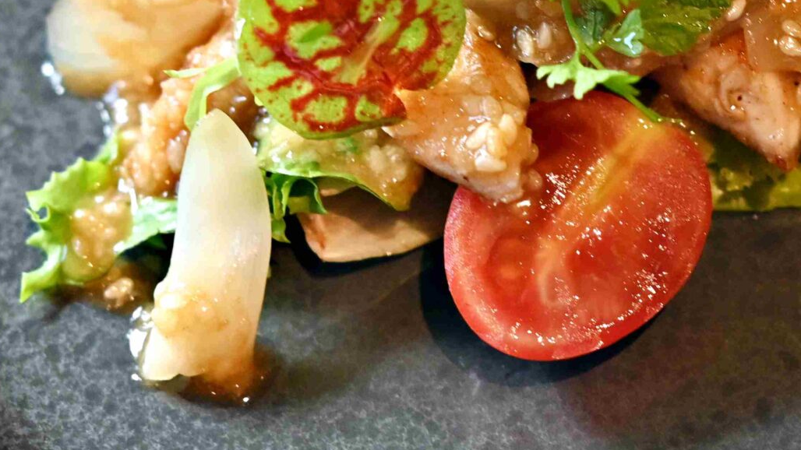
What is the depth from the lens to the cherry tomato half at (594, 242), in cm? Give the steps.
Edge pixels: (444, 223), (711, 221)
True span across the view ≈ 3.0 cm
Span in the image = √((711 − 444)² + (223 − 221)²) = 267 px
Focal length ≈ 4150 px
Depth = focal length × true span ÷ span in the image = 4150 × 3.0 ÷ 267 = 46.6 cm
